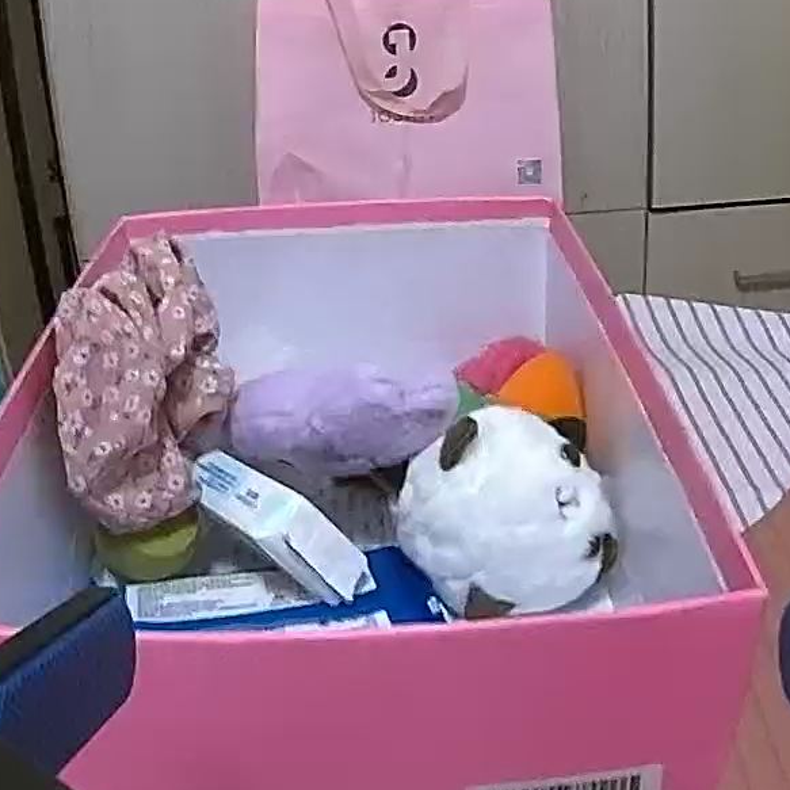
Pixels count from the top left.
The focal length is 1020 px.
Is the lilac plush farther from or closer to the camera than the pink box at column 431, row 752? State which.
Farther.

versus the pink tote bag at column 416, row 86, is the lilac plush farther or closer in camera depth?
Closer.

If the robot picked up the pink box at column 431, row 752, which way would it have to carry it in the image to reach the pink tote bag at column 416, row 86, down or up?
Up.

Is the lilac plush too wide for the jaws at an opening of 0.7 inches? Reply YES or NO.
YES.

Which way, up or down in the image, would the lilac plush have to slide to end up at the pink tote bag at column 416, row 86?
Up.

